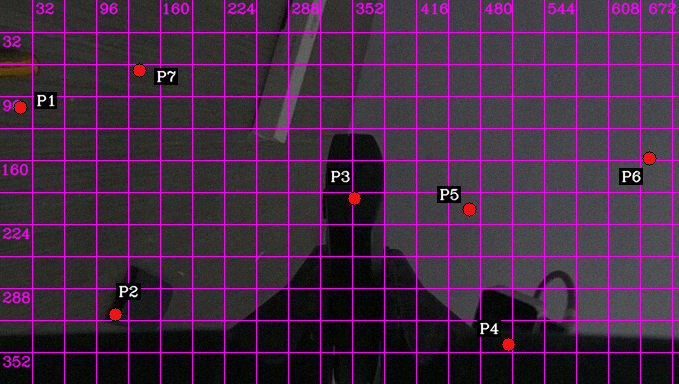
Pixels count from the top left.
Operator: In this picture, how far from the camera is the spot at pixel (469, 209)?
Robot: 79.4cm
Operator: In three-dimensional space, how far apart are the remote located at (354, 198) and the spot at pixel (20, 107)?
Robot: 18.4cm
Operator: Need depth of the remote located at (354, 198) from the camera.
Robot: 10.1cm
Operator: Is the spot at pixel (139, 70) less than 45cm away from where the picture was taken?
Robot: Yes
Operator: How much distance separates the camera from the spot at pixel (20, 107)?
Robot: 21.1cm
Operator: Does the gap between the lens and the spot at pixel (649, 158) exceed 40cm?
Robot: Yes
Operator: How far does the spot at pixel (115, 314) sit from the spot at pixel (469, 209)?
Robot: 61.2cm
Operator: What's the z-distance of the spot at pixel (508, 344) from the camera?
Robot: 3.3cm
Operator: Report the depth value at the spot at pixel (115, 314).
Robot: 30.5cm
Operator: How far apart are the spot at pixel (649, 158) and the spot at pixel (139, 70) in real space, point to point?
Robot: 75.5cm
